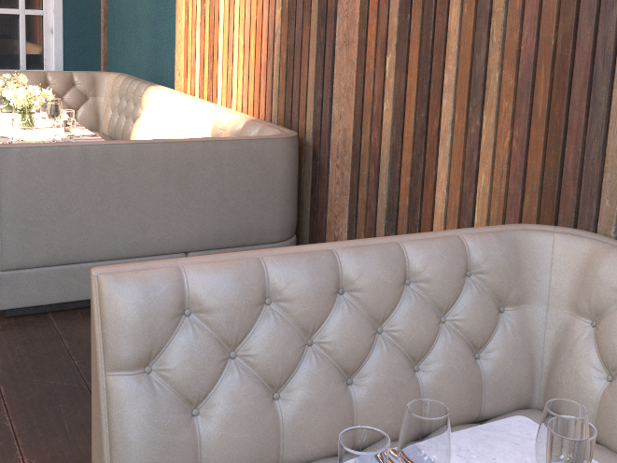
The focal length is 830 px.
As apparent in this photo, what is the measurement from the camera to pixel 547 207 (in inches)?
123

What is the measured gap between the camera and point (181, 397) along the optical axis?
224cm

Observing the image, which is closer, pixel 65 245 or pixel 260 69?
pixel 65 245

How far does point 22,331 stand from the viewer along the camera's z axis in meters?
3.98

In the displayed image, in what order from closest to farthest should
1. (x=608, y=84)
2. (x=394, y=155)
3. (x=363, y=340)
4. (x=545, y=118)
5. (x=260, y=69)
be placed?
1. (x=363, y=340)
2. (x=608, y=84)
3. (x=545, y=118)
4. (x=394, y=155)
5. (x=260, y=69)

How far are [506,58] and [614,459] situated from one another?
5.16 feet

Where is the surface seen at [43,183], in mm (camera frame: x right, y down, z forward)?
(-1281, -235, 4021)

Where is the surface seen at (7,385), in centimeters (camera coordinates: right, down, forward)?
(-122, 62, 345)

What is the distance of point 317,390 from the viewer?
239 centimetres

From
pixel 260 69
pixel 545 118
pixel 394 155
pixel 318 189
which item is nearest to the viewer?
pixel 545 118

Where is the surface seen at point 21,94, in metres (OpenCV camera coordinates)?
(-1.88, -0.90, 5.40)

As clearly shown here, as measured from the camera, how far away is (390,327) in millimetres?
2547

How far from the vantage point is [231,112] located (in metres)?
5.49

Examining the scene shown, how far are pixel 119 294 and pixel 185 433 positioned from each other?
407 mm

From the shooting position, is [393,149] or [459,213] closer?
[459,213]

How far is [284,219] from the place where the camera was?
4697mm

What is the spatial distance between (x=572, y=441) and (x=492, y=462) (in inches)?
13.8

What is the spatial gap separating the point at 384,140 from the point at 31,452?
2.13m

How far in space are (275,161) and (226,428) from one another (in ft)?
8.11

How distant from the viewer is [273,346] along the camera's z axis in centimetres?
234

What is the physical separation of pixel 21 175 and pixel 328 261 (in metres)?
2.11

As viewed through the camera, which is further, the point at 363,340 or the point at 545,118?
the point at 545,118

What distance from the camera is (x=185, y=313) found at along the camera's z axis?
7.46 ft
